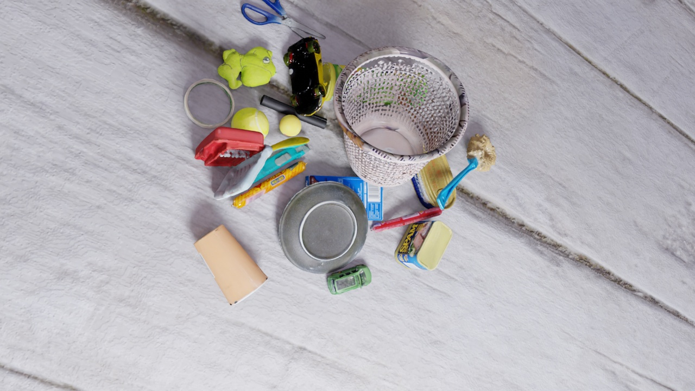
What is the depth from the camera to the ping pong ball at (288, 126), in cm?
92.1
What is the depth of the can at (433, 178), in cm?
103.4
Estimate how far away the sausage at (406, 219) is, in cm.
99.9
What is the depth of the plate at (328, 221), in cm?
92.2
